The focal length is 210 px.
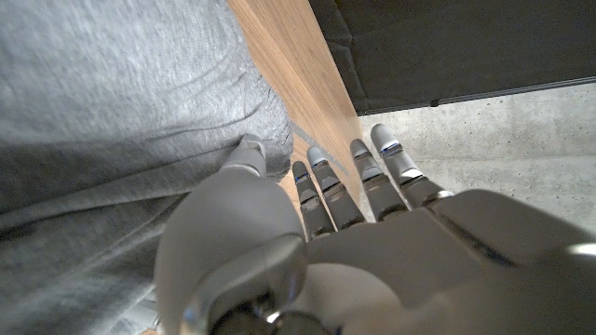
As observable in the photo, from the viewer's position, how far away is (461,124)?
80.6 centimetres

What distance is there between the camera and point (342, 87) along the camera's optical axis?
666mm

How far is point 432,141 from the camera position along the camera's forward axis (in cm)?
85.1

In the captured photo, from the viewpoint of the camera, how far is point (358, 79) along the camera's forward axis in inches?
25.92

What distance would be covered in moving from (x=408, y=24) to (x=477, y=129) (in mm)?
561

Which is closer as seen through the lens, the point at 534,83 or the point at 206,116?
the point at 206,116

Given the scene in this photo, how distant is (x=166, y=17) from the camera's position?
0.099 metres

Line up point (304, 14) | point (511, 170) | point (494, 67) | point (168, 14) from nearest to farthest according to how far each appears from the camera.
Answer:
1. point (168, 14)
2. point (304, 14)
3. point (494, 67)
4. point (511, 170)

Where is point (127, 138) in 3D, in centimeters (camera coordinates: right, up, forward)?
(-7.8, 1.6, 9.4)

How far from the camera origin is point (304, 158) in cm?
41.8

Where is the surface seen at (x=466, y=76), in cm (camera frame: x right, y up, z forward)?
(49.0, 27.1, 60.3)

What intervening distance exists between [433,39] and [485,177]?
1.794 feet

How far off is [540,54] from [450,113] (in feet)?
1.059

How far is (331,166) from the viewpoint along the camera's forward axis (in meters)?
0.575

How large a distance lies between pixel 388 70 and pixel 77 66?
67.7 centimetres

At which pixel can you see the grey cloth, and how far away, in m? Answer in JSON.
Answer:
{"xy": [101, 121], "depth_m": 0.088}

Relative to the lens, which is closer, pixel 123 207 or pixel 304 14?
pixel 123 207

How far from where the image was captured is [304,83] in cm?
41.8
